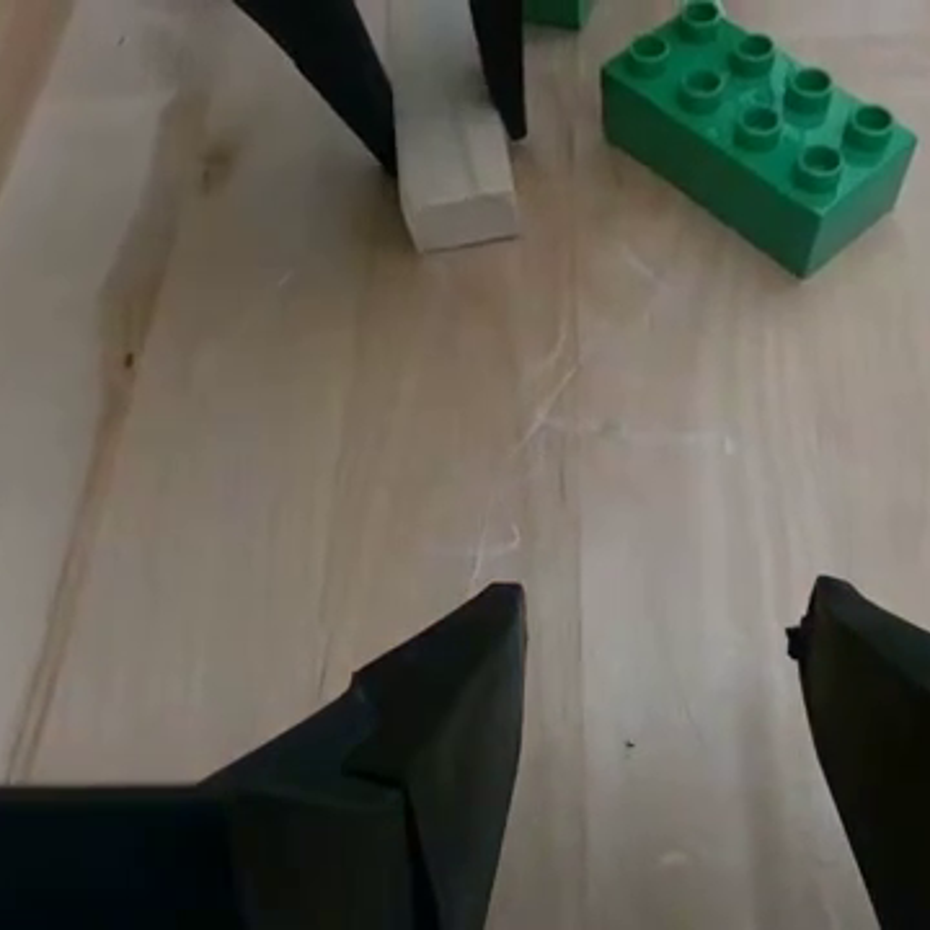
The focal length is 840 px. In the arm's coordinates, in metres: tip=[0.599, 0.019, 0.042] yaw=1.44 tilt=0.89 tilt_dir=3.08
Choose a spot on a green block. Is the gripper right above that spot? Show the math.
Green block: at (786, 153)
Going straight down, the gripper lands at: (672, 690)
Offset right in the image ≈ 0.028 m
Offset up in the image ≈ 0.103 m
Image right, in the arm's axes = (cos(yaw), sin(yaw)) = (cos(1.44), sin(1.44)) = (0.130, 0.991)
Image up, in the arm's axes = (-sin(yaw), cos(yaw)) = (-0.991, 0.130)
Move = offset right × image right + offset up × image up = 0.028 × (0.130, 0.991) + 0.103 × (-0.991, 0.130) = (-0.098, 0.041) m
Goal = tip + move = (0.599, 0.019) + (-0.098, 0.041) = (0.501, 0.060) m
Distance to move = √((-0.098)² + 0.041²) = 0.106 m
Lined up (within 0.02 m)? 0.106 ≥ 0.02, so no
